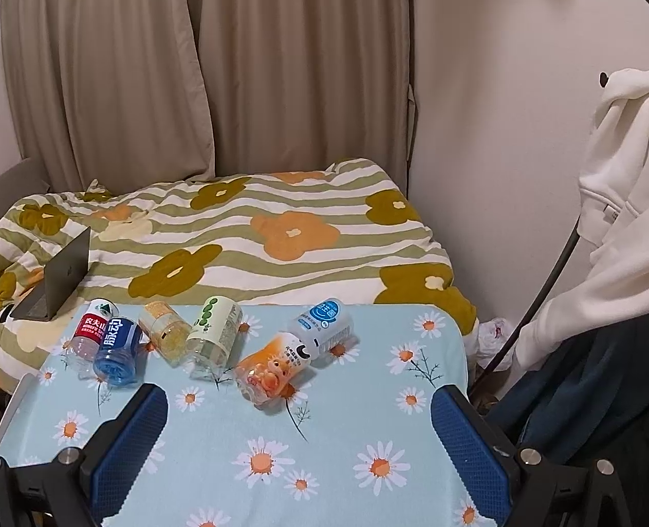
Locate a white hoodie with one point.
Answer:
[629,194]

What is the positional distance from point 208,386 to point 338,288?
1.252 feet

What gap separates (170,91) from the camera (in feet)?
4.034

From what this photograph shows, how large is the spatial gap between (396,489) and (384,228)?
33.90 inches

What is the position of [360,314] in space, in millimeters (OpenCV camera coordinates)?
(59, 80, 500)

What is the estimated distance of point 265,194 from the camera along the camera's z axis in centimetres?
122.7

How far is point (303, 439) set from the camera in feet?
1.071

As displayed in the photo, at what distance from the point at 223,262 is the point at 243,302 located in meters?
0.189

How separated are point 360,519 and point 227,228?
3.047ft

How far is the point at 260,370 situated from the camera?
34.1cm

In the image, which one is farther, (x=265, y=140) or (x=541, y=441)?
(x=265, y=140)

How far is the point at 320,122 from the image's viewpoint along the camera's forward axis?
154.5 cm

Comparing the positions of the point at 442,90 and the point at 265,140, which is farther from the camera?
the point at 265,140

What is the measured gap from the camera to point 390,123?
149.5cm

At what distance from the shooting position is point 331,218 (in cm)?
112.3

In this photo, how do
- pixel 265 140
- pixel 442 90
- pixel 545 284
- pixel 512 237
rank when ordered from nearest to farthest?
pixel 545 284
pixel 512 237
pixel 442 90
pixel 265 140

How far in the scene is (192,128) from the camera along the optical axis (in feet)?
4.371

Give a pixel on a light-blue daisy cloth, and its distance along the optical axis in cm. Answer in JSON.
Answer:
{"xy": [347, 462], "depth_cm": 30.3}

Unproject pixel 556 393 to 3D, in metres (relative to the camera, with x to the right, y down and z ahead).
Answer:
(0.250, 0.125, 0.244)
